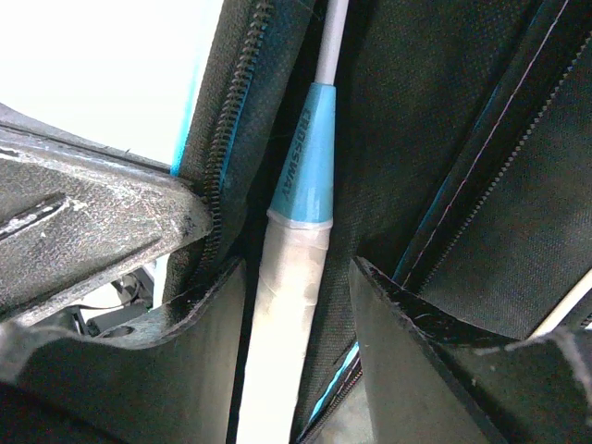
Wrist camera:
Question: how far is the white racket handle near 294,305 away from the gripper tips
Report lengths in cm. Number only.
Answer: 2.0

